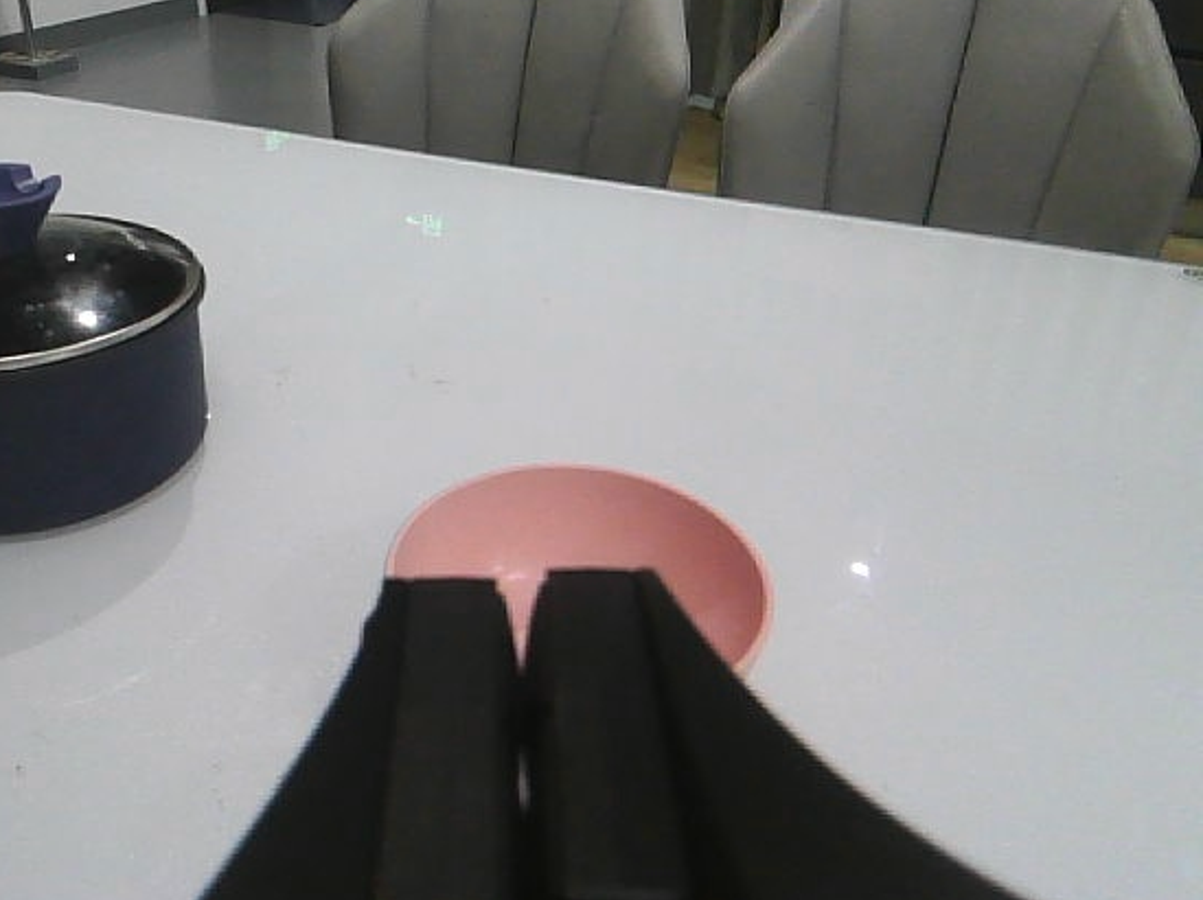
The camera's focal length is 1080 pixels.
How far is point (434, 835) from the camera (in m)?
0.07
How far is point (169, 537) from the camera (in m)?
0.48
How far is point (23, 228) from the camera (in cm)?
47.5
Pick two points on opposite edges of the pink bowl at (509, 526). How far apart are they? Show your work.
Actual span ≈ 13.2 cm
Opposite edges: (395, 542), (768, 579)
Span in pixels = √((768 − 395)² + (579 − 542)²) = 375 px
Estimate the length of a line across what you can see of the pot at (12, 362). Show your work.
Actual span ≈ 16.6 cm
Opposite edges: (4, 165), (4, 533)
Span in pixels = 533 − 165 = 368 px
